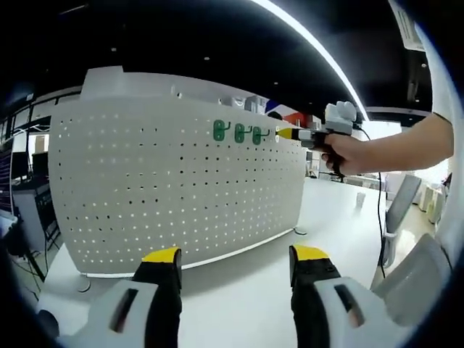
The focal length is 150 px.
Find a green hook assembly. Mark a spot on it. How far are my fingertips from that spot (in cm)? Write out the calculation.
Where the fingertips would meet: pixel (230, 236), depth: about 12.4 cm
Green hook assembly: pixel (220, 128), depth: about 30.8 cm
Forward = object depth - fingertip depth = 30.8 - 12.4 = 18.4 cm
Right of the fingertips: about -2.6 cm
Down from the fingertips: about -15.1 cm
Distance = sqrt(forward^2 + right^2 + down^2) = sqrt(18.4^2 + (-2.6)^2 + (-15.1)^2) = 23.9 cm
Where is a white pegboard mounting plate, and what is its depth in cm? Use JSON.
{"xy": [143, 181], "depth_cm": 24.2}
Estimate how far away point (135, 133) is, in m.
0.22
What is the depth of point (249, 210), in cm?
38.9
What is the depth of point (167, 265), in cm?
7.5
